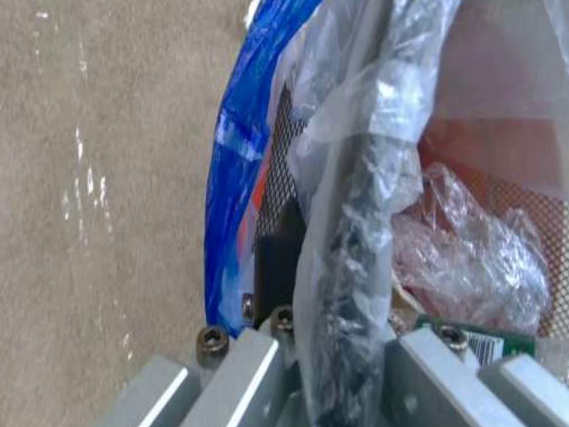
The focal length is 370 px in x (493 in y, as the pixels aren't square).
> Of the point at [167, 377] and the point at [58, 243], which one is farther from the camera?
point at [58, 243]
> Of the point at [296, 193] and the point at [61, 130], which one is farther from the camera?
point at [61, 130]
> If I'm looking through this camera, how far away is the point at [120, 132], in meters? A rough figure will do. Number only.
0.38
